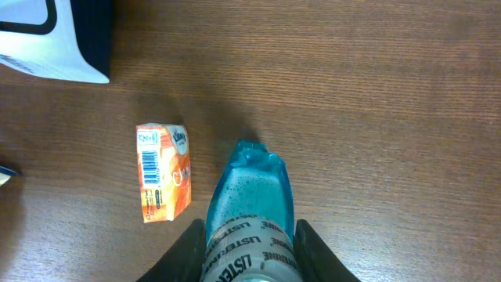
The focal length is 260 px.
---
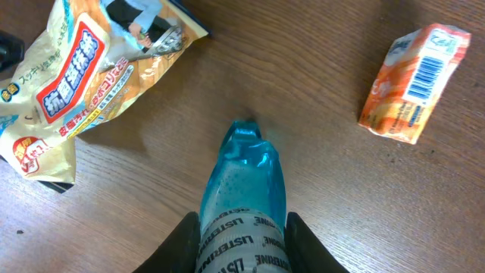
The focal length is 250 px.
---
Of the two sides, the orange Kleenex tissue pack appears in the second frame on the right.
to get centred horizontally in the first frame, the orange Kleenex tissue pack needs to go right.
